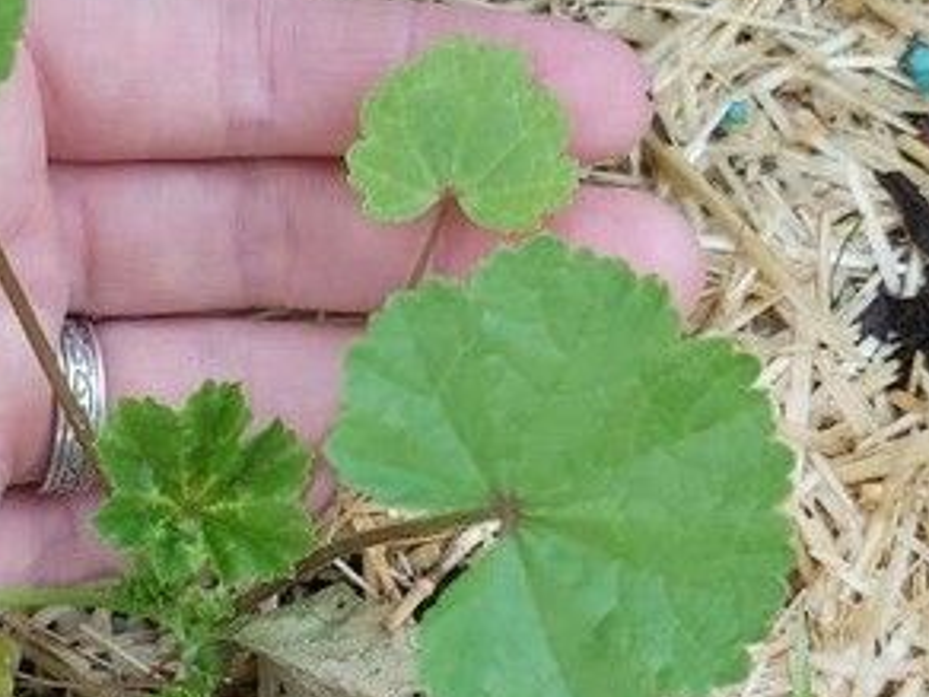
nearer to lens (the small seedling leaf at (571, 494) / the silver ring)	The small seedling leaf.
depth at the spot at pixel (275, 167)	19.5 in.
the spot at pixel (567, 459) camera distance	15.5 in.
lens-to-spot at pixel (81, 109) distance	19.2 in.
